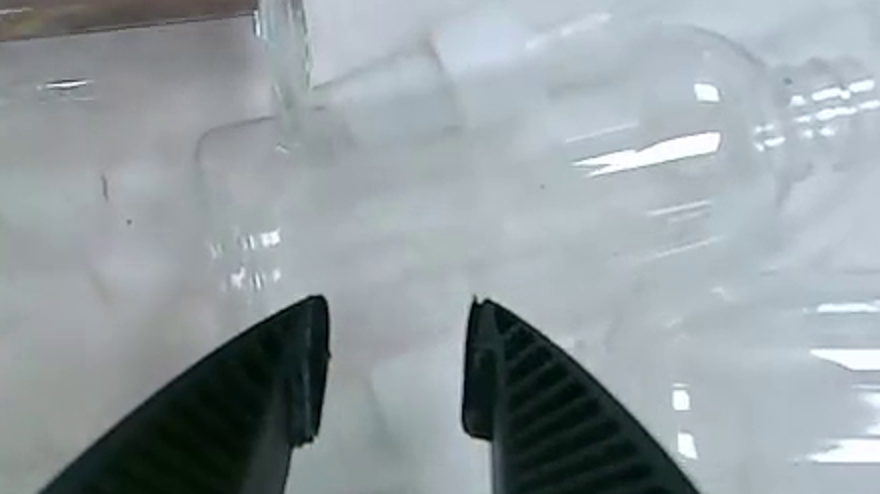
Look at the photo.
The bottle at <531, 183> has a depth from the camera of 0.198 meters.
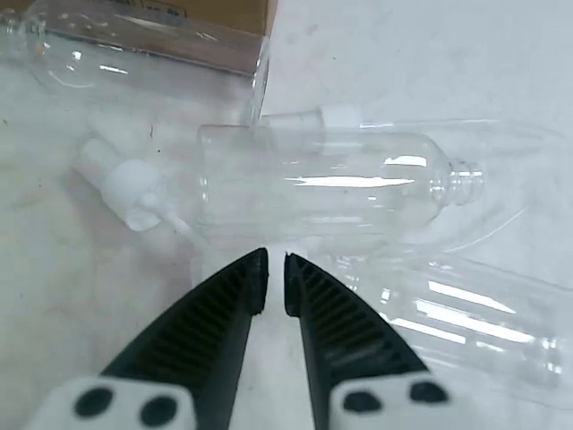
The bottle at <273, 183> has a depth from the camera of 0.180 meters.
